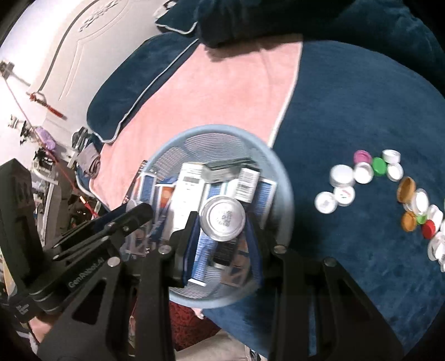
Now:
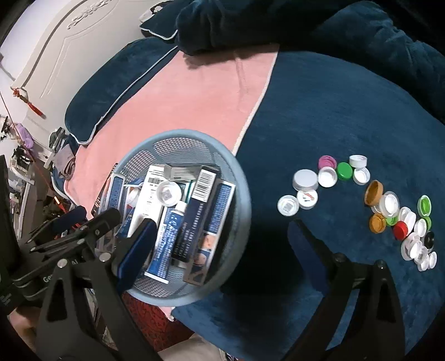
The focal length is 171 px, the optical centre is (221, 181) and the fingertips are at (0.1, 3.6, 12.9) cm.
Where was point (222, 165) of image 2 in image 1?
[261, 162]
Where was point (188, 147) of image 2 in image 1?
[223, 143]
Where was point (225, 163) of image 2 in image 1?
[264, 160]
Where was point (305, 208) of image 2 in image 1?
[342, 205]
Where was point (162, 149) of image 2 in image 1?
[194, 145]
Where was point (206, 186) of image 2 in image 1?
[249, 186]
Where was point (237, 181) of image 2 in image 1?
[279, 178]
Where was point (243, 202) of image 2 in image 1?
[285, 200]
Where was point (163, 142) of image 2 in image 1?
[194, 138]
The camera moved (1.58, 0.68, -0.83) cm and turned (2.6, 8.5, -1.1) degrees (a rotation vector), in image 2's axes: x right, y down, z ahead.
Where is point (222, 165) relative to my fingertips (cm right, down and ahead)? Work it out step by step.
Match in image 1: (261, 162)
Lens distortion: too large to triangulate
Estimated depth ≈ 21.6 cm
Right of the camera = (x - centre x) * depth / focal length = (222 - 221) * 21.6 / 171 = 0.1 cm
Down from the camera = (y - centre y) * depth / focal length = (165 - 181) * 21.6 / 171 = -2.0 cm
From the fingertips = (right, down, depth) - fingertips = (0.1, -2.0, 21.6) - (0.1, 3.6, 12.9) = (0.0, -5.6, 8.7) cm
Between the fingers? no
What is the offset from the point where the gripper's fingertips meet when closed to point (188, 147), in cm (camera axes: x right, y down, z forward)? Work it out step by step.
Match in image 1: (223, 143)
Lens distortion: small
Without the rotation = (223, 143) rotated by (-2.6, -8.5, 1.1) degrees = (198, 151)
Shift in x = 198 - 188 = 10 px
Pixels from centre = 198 - 221 = -23 px
Depth = (focal length * move right - pixels from centre * move ahead) / shift = (171 * 1.58 - (-23) * (-0.83)) / 10 = (270.18 - 19.09) / 10 = 251.09 / 10 = 25.1 cm
Right of the camera ≈ -5.0 cm
Down from the camera ≈ -5.2 cm
From the fingertips = (right, down, depth) - fingertips = (-5.0, -5.2, 25.1) - (0.1, 3.6, 12.9) = (-5.1, -8.8, 12.2) cm
Between the fingers? no
